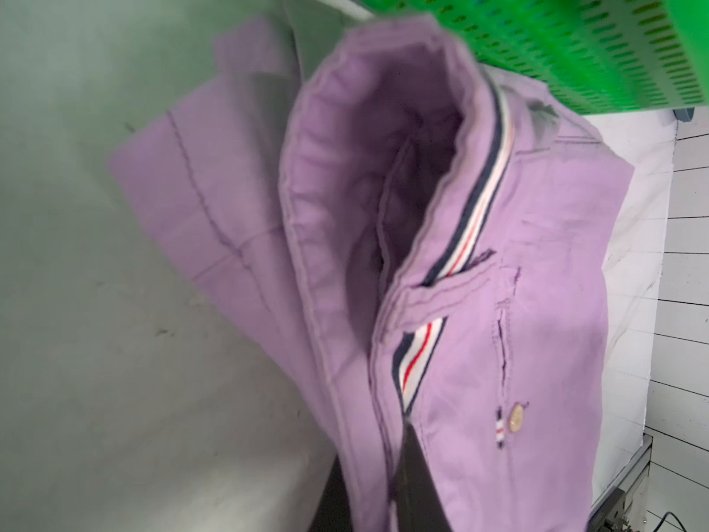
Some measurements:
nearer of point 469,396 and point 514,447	Point 469,396.
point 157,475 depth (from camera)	9.3 cm.
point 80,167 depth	7.7 cm.
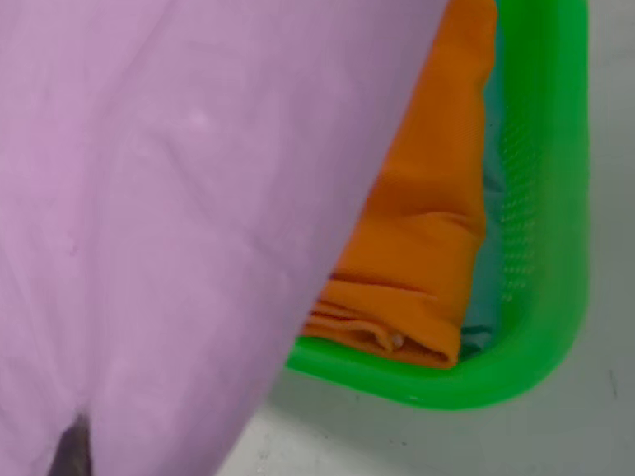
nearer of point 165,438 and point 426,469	Point 165,438.
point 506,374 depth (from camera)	29.4 cm.
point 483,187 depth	36.3 cm.
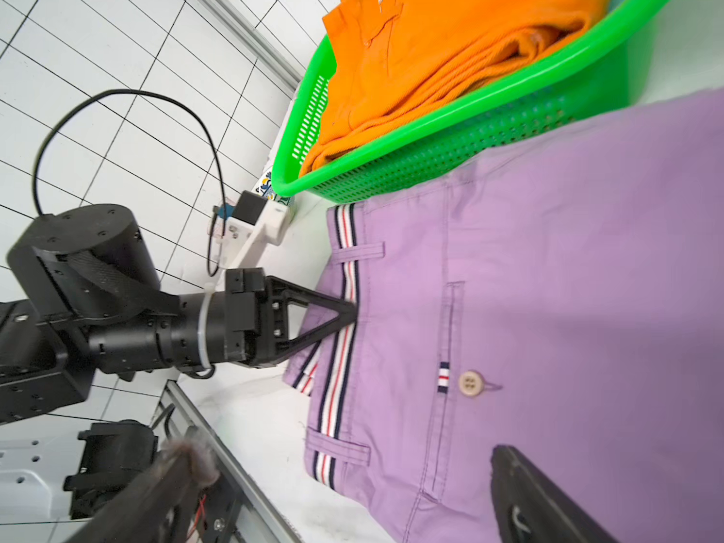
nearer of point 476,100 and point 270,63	Point 476,100.
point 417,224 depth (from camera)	26.5 cm.
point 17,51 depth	51.0 cm.
